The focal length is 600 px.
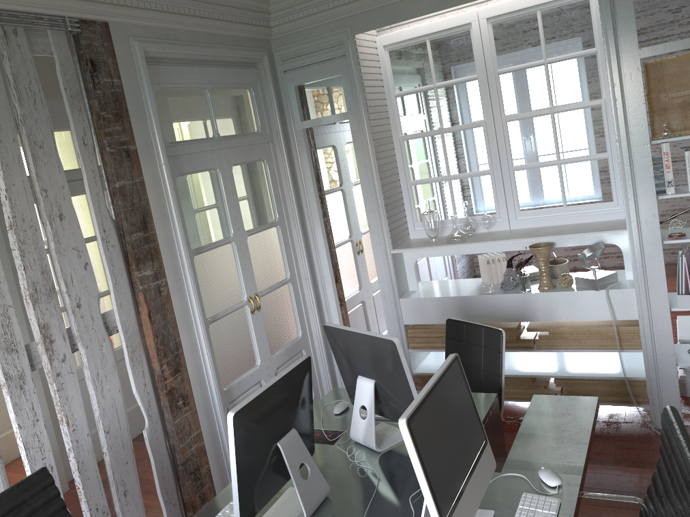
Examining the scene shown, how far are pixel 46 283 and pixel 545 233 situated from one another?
2.77 meters

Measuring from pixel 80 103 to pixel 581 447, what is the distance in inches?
103

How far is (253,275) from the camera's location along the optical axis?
12.8 ft

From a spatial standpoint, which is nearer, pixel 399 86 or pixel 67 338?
pixel 67 338

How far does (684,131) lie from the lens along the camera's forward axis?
3.29 m

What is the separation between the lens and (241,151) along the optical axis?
3880 millimetres

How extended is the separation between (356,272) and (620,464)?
2.50m

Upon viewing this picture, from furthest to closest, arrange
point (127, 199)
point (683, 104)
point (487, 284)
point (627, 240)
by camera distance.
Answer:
1. point (487, 284)
2. point (627, 240)
3. point (683, 104)
4. point (127, 199)

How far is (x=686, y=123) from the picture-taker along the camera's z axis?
3274mm

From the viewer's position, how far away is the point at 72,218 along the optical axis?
2.77 metres

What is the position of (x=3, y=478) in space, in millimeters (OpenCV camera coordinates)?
(-1350, 867, 2442)

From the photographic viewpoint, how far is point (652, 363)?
3.53 metres

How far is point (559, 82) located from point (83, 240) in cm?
290

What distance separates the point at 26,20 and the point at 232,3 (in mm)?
1398

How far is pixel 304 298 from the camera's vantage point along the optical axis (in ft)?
14.4

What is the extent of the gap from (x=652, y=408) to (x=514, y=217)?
4.61 feet

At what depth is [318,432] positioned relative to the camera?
9.17 feet

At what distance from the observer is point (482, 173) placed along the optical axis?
4.06 metres

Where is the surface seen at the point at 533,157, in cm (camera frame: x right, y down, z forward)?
(123, -66, 390)

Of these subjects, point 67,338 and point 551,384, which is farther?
point 551,384

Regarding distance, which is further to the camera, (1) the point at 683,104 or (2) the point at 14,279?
(2) the point at 14,279

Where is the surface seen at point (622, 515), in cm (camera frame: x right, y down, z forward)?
(132, 123, 296)

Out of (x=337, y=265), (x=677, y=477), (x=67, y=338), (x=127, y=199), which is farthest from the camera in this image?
(x=337, y=265)
